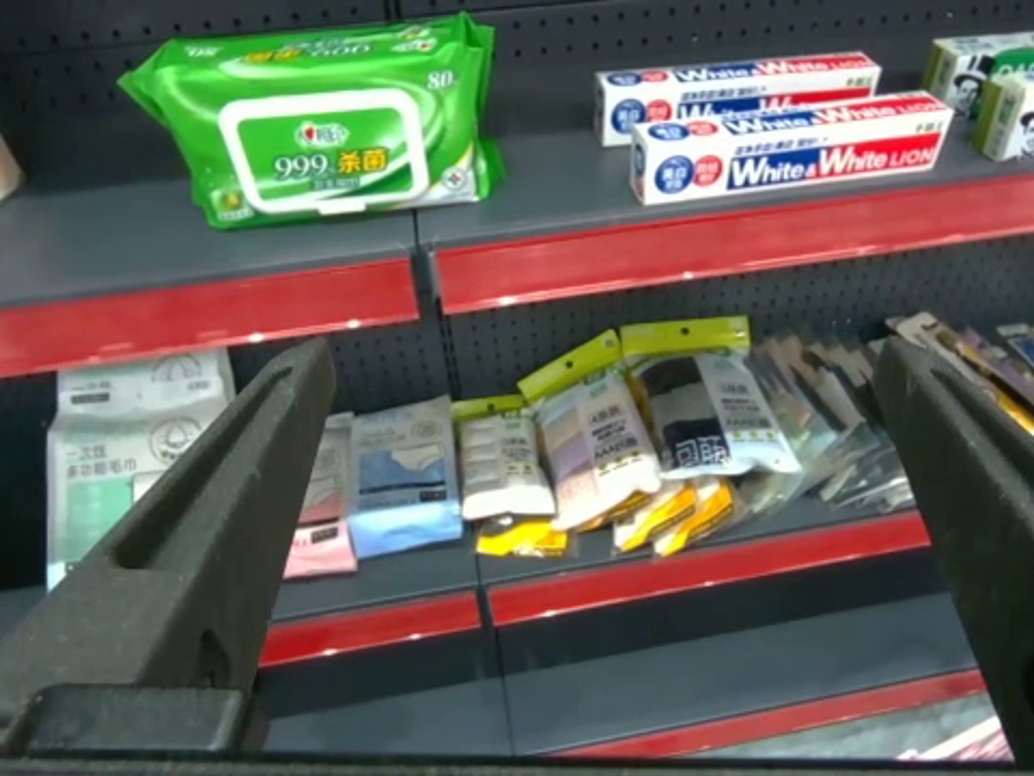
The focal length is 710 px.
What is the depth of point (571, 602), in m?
0.738
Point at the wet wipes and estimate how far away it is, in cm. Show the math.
Position in the image: (324, 119)
Opposite edges: (174, 137), (481, 109)
Size in pixels = √((481 - 174)² + (137 - 109)²) = 308 px
True size ≈ 18.1 cm
Distance = focal length × true size / size in pixels = 710 × 18.1 / 308 = 41.7 cm
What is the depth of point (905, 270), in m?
0.899
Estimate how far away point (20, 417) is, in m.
0.804
